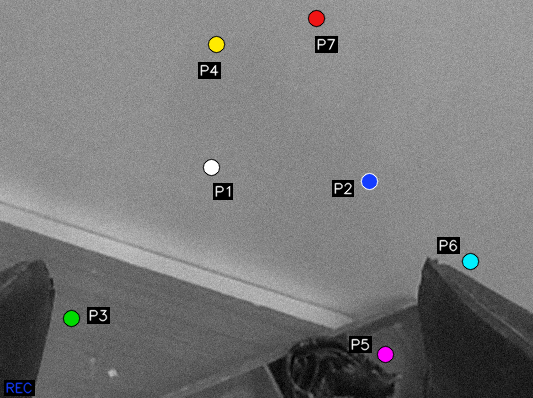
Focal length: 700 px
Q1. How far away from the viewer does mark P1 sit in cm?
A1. ~56.4 cm

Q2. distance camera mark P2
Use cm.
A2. ~54.6 cm

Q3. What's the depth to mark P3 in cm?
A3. ~58.6 cm

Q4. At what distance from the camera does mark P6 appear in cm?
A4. ~59.7 cm

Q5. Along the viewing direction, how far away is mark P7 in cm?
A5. ~44.3 cm

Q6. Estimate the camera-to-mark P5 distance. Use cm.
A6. ~64.8 cm

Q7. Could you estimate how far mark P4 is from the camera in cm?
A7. ~47.2 cm

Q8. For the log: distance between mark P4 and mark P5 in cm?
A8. ~33.6 cm

